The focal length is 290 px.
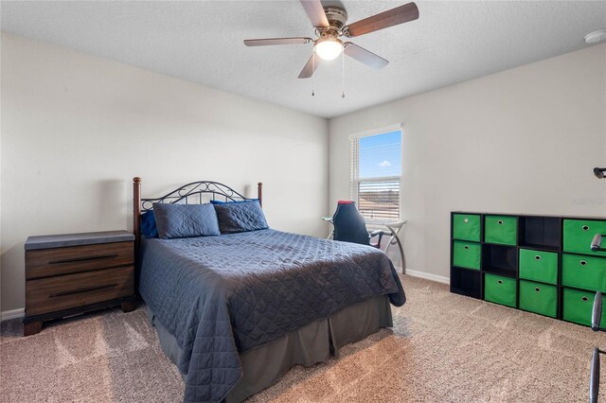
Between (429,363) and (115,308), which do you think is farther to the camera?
(115,308)

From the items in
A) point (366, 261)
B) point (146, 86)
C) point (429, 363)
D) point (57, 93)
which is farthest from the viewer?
point (146, 86)

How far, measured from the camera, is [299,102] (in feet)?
13.7

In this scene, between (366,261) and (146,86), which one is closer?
(366,261)

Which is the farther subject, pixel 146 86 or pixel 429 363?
pixel 146 86

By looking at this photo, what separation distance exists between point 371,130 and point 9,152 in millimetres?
4073

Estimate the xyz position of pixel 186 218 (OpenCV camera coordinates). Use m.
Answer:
(-1.20, 0.17, 2.94)

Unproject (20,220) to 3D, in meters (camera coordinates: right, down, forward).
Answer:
(-2.47, 0.17, 2.51)

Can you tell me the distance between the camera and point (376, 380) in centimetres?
169

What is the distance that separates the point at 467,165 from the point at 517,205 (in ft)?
2.23

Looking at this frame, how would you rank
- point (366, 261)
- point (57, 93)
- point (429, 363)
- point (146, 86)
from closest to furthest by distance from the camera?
point (429, 363)
point (366, 261)
point (57, 93)
point (146, 86)

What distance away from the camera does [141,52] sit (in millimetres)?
2754

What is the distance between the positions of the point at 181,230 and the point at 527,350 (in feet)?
9.92

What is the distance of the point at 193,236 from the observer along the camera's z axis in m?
2.91

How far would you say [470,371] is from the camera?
5.87 feet

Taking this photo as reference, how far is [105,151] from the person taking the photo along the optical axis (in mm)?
2908

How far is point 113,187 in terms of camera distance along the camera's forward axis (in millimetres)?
2945

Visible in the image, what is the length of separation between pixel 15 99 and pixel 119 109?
0.77 meters

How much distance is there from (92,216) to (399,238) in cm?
365

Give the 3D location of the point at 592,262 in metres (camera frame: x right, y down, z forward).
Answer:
(2.42, 0.51, 2.40)

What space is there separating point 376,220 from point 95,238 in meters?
3.49

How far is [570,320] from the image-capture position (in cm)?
250

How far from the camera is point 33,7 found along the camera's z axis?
6.95ft
